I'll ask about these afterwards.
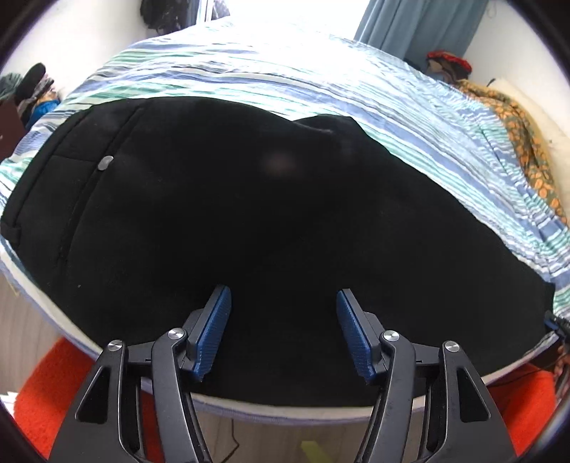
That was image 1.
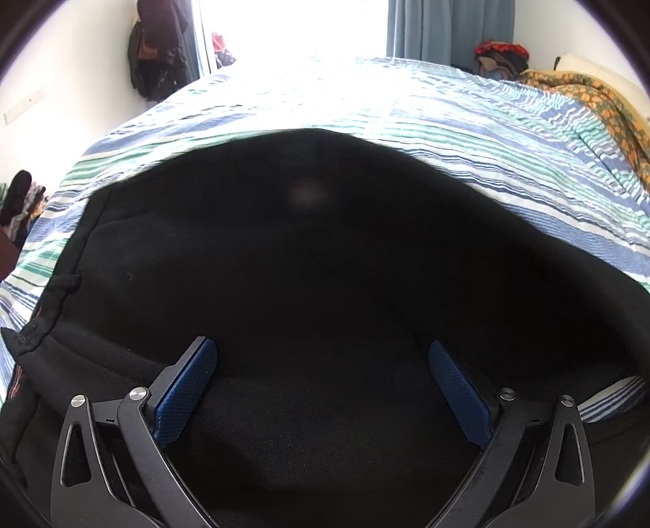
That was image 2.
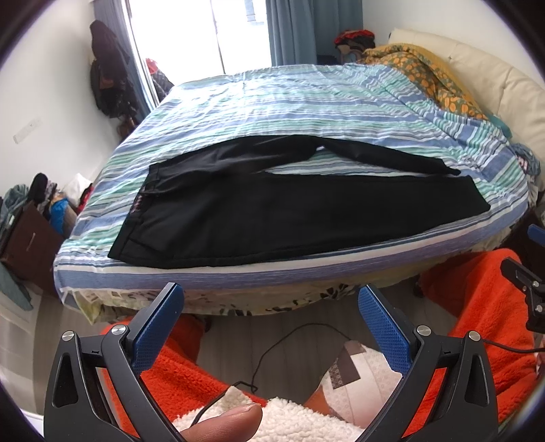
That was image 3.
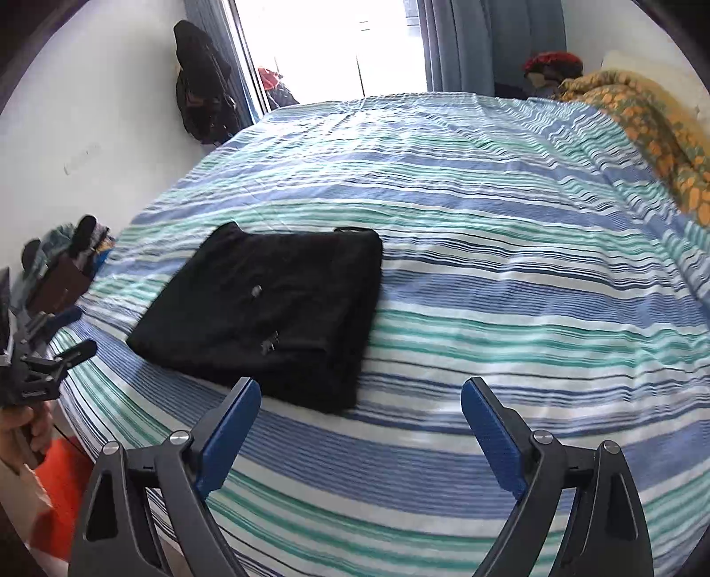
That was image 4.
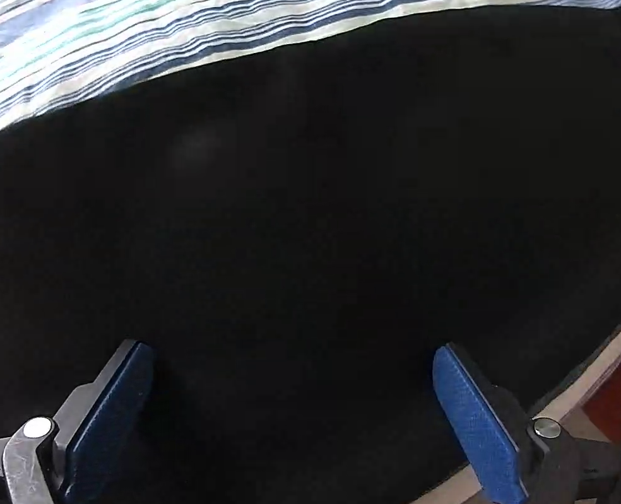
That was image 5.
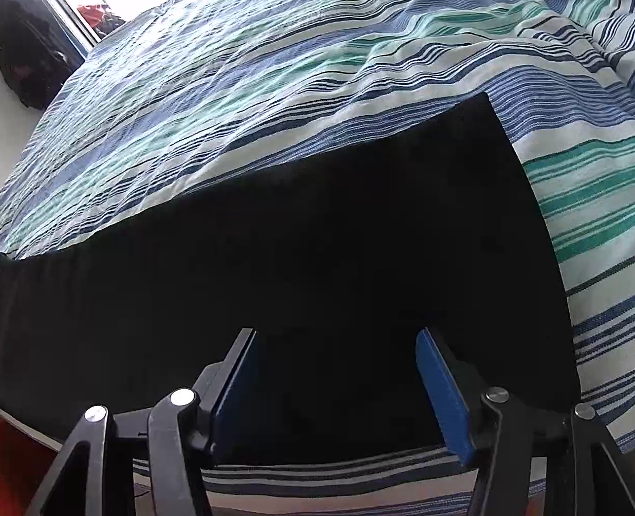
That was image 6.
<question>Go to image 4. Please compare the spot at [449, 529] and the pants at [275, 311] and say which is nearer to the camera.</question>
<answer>The spot at [449, 529].</answer>
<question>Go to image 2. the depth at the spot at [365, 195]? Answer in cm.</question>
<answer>Approx. 16.3 cm.</answer>
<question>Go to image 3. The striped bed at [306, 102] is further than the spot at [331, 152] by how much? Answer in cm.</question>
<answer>Approx. 29.9 cm.</answer>
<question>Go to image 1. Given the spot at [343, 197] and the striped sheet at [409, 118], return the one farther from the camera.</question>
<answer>The striped sheet at [409, 118].</answer>
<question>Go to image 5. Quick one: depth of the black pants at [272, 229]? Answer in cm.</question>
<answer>Approx. 12.6 cm.</answer>
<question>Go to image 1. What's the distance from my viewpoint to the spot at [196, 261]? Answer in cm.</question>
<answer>Approx. 11.0 cm.</answer>
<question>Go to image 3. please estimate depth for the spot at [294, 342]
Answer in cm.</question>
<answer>Approx. 65.7 cm.</answer>
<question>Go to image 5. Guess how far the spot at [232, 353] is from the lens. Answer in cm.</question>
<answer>Approx. 11.2 cm.</answer>
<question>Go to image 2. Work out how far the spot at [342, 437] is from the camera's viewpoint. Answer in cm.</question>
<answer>Approx. 7.8 cm.</answer>
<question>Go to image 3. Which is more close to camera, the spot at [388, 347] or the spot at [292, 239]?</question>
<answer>The spot at [388, 347].</answer>
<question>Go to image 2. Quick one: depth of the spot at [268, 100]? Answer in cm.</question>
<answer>Approx. 35.1 cm.</answer>
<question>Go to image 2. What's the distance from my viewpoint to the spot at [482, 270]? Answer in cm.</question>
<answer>Approx. 12.3 cm.</answer>
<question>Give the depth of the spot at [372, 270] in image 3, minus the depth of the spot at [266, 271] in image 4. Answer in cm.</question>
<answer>8.6 cm.</answer>
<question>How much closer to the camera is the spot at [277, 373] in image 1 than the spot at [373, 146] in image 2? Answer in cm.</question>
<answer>9.5 cm.</answer>
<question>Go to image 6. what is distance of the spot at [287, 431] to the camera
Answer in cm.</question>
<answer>Approx. 12.3 cm.</answer>
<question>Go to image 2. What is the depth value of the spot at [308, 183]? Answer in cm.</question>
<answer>Approx. 17.6 cm.</answer>
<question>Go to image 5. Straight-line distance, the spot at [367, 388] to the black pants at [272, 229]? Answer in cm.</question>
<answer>Approx. 5.9 cm.</answer>
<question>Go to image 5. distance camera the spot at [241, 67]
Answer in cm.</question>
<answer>Approx. 15.2 cm.</answer>
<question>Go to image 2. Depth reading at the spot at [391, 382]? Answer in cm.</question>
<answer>Approx. 9.2 cm.</answer>
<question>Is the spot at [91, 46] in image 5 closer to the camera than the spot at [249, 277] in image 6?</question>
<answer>No.</answer>
